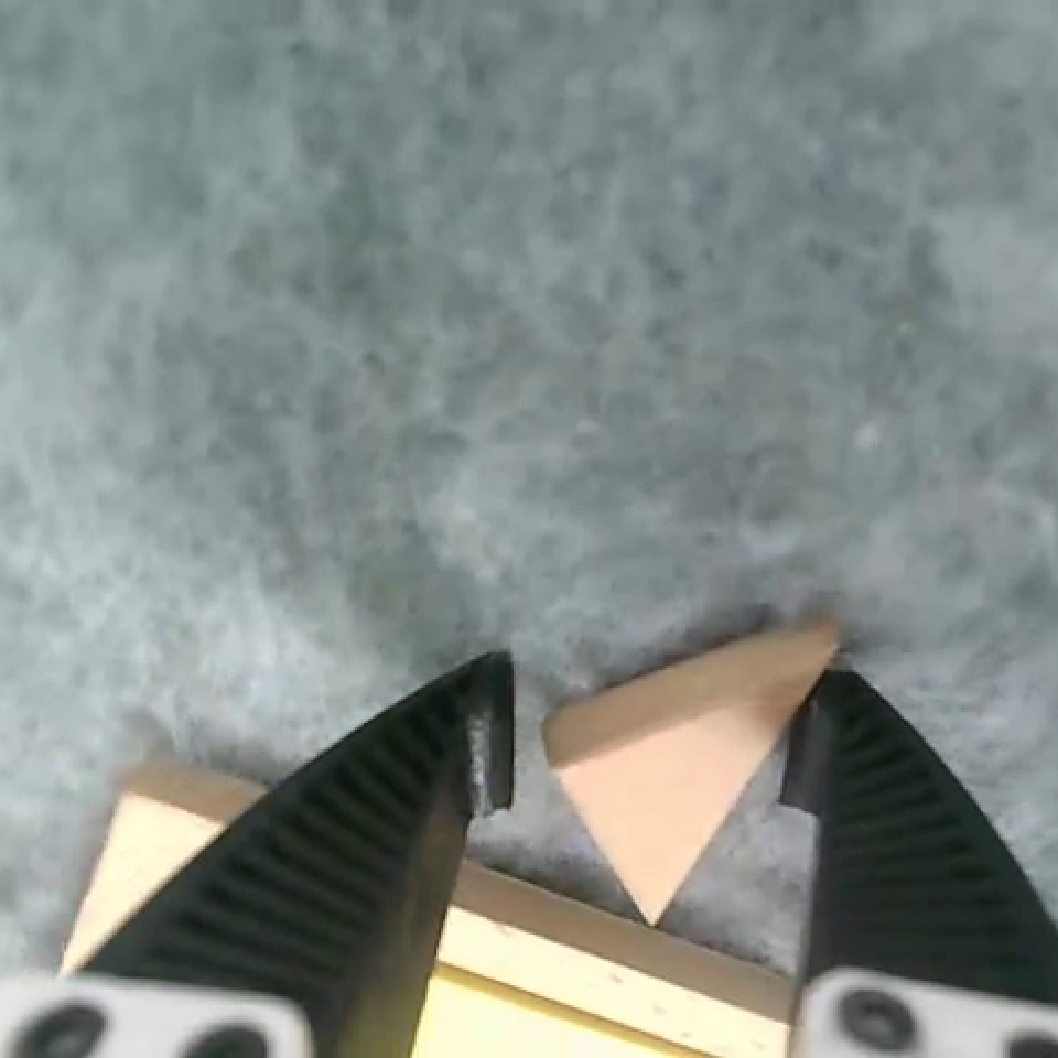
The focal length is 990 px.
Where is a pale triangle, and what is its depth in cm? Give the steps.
Pixel: (671, 759)
Edges: (614, 688), (749, 780)
Size in the image = √((749 − 614)² + (780 − 688)²) = 163 px
Real size ≈ 1.8 cm
Distance from the camera = focal length × real size ÷ size in the image = 990 × 1.8 ÷ 163 = 10.9 cm
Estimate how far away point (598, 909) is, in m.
0.133
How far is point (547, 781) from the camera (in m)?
0.124
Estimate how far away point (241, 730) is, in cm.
12.2
